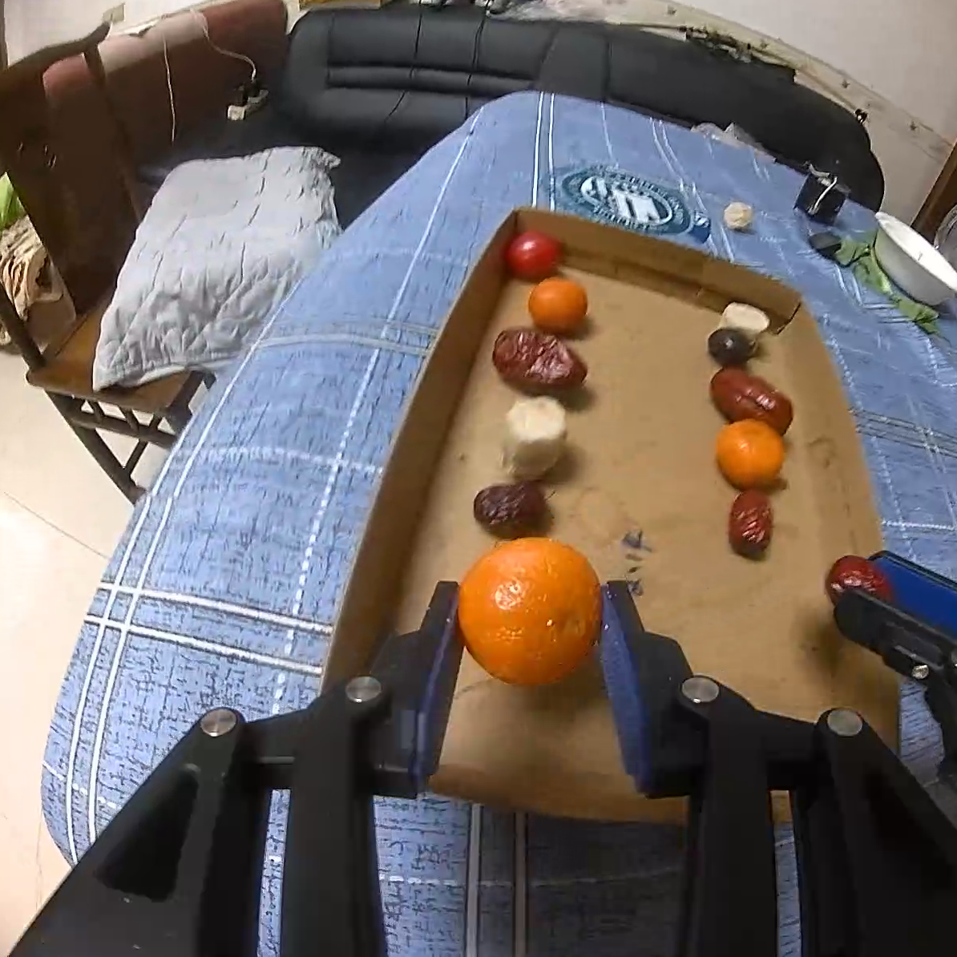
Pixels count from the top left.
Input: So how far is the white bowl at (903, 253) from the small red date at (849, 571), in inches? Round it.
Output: roughly 19in
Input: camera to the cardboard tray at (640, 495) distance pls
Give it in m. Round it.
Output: roughly 0.21m
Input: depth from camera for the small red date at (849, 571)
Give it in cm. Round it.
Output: roughly 14cm
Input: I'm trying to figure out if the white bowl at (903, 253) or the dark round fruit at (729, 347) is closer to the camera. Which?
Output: the dark round fruit
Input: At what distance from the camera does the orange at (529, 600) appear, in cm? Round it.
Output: roughly 10cm
